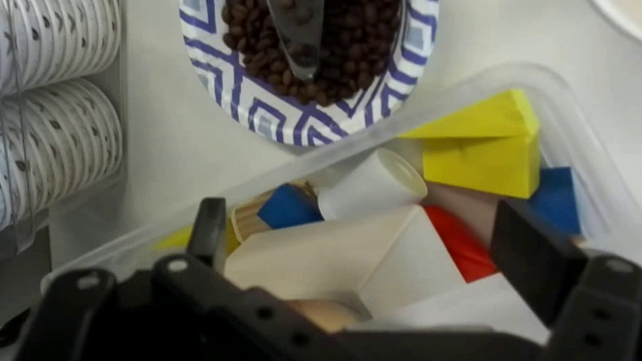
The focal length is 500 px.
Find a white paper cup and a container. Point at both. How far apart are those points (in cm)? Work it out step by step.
White paper cup: at (382, 187), depth ≈ 26.3 cm
Container: at (572, 146), depth ≈ 25.3 cm
Gap in the image plane ≈ 9.6 cm
Depth gap = 26.3 - 25.3 = 1.0 cm
Distance = √(gap in the image plane² + depth gap²) = √(9.6² + 1.0²) = 9.7 cm
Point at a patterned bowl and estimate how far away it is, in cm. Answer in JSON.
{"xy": [291, 122], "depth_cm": 29.5}
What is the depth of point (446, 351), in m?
0.09
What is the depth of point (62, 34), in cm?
32.7
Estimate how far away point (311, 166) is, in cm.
32.1
